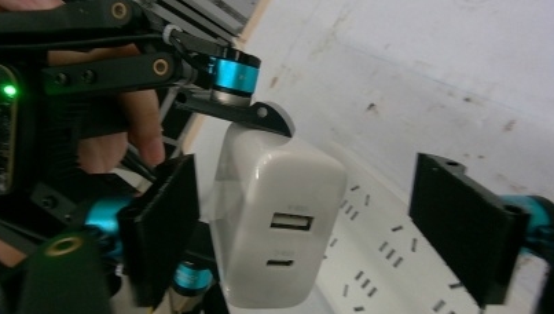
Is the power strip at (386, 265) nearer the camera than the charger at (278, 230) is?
nope
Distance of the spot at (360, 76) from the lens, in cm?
approx. 28.1 centimetres
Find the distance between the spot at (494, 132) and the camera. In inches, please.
approx. 7.3 inches
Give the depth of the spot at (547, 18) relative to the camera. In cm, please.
approx. 18.3 centimetres
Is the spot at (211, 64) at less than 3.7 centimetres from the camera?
nope
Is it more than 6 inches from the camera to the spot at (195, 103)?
nope
